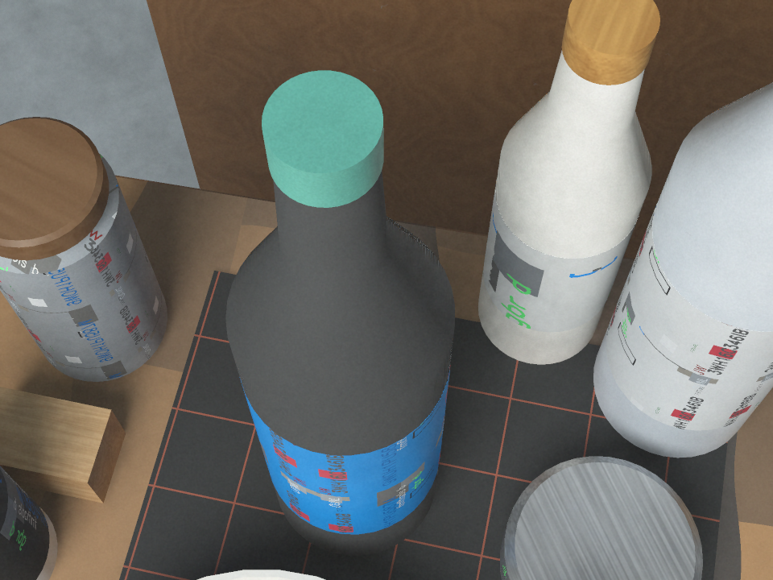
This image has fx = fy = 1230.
Estimate how far from the lens the jar located at x=74, y=254 is. Round it.
0.48 m

Please identify which of the bottle located at x=570, y=188 and the point at x=155, y=299 is nearest the camera.
the bottle located at x=570, y=188

What depth does the camera see the point at x=600, y=485 at? Round it.
0.54 m

Estimate, in the real 3D scene, the distance from the jar located at x=74, y=254 to the bottle located at x=570, y=188. Round it.
0.20 m

From the point at x=33, y=10, how far is the point at x=639, y=105? Round it.
0.98 m

Depth check: which is nearer the camera, the point at x=321, y=519 or the point at x=249, y=280?
the point at x=249, y=280

